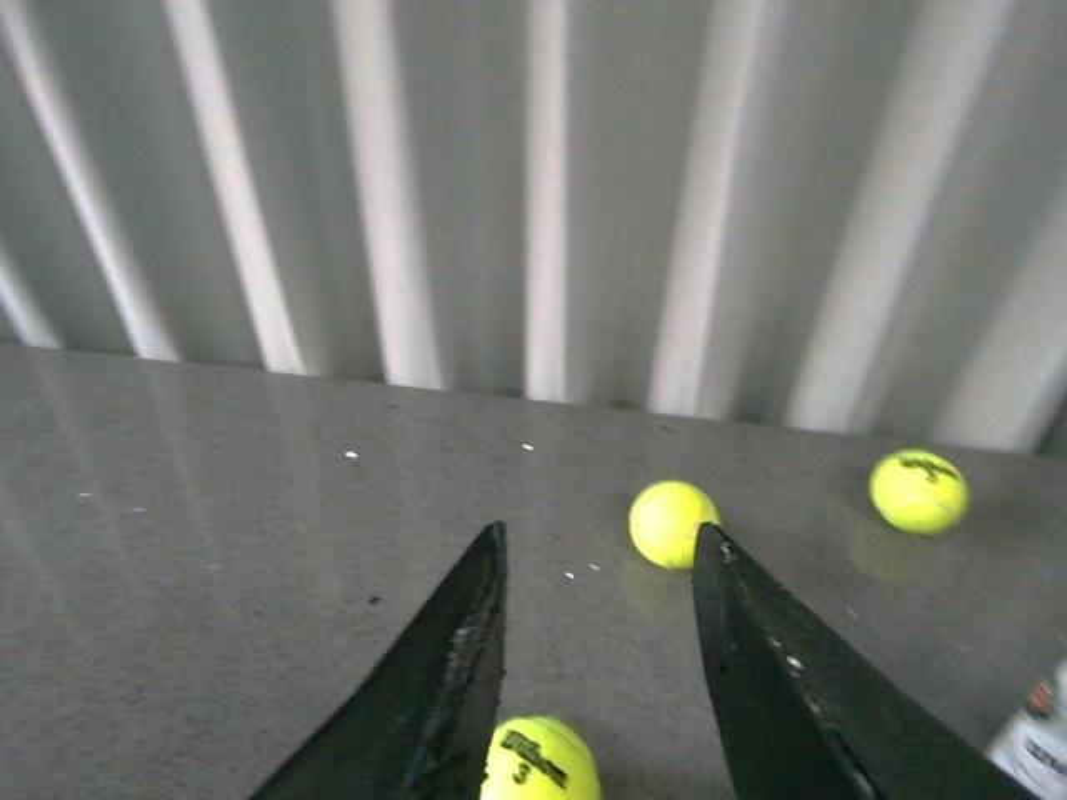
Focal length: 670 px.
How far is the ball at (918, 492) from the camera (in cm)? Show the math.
True span ≈ 6.8 cm
Edge pixels: (918, 450), (918, 532)
Apparent span = 532 - 450 = 82 px
Distance from the camera = focal length × true span / apparent span = 670 × 6.8 / 82 = 55.6 cm
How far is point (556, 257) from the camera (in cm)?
61.7
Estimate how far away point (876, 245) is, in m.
0.562
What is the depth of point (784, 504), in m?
0.593
